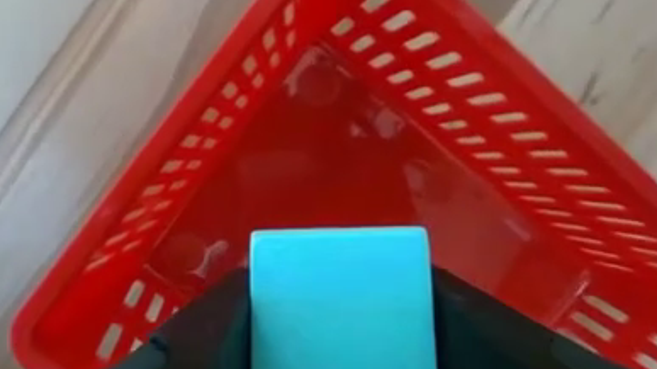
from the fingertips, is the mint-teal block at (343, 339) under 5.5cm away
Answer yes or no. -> yes
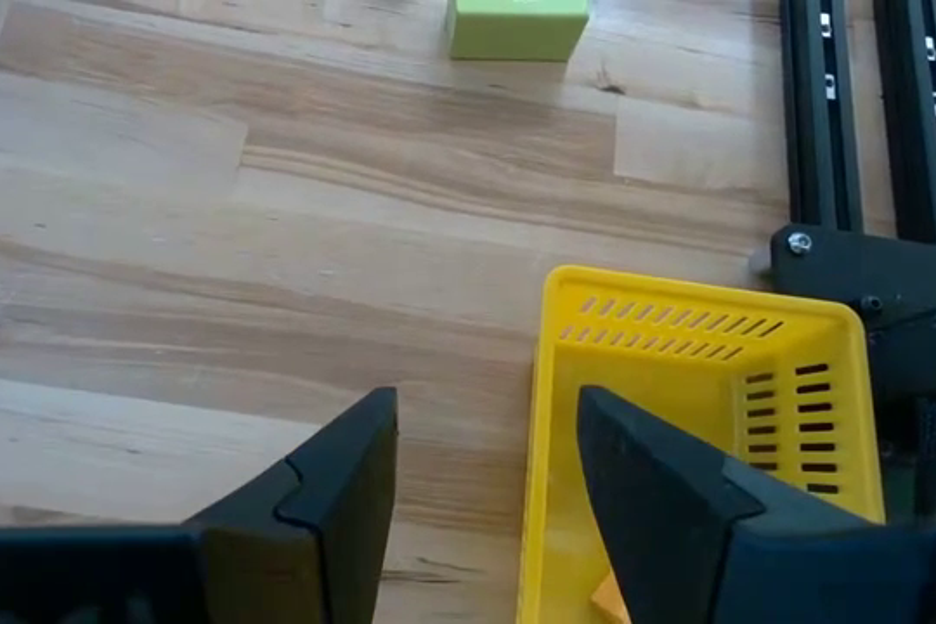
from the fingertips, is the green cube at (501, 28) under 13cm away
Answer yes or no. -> no
